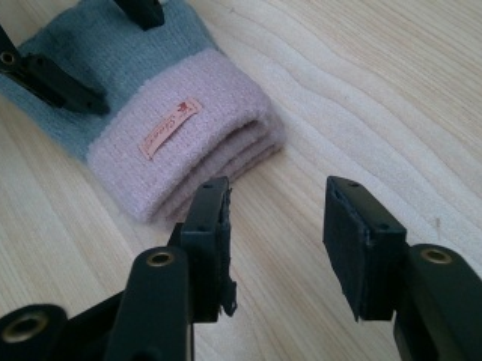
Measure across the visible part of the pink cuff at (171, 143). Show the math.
True size ≈ 8.3 cm
Endpoints: (108, 188), (257, 84)
Apparent size = √((257 − 108)² + (188 − 84)²) = 182 px
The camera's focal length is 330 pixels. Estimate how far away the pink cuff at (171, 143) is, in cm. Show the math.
Distance from the camera = focal length × true size ÷ apparent size = 330 × 8.3 ÷ 182 = 15.0 cm
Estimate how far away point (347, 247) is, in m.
0.082
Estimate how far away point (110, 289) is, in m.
0.157
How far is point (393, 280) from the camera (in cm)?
7.2
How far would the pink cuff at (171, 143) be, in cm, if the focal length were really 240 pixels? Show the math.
Distance from the camera = focal length × true size ÷ apparent size = 240 × 8.3 ÷ 182 = 10.9 cm
